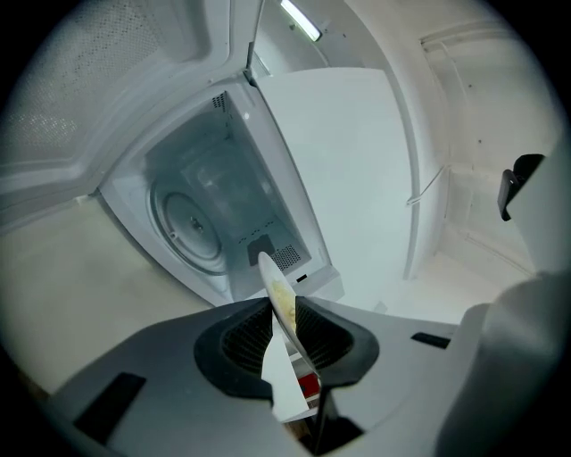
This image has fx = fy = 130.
Comparing the point at <294, 136> and the point at <191, 172>, the more distant object is the point at <191, 172>.
Comparing the point at <240, 243> and the point at <299, 220>, the more distant object is the point at <240, 243>.
Comparing the point at <215, 215> and the point at <176, 301>, the more distant object is the point at <215, 215>.
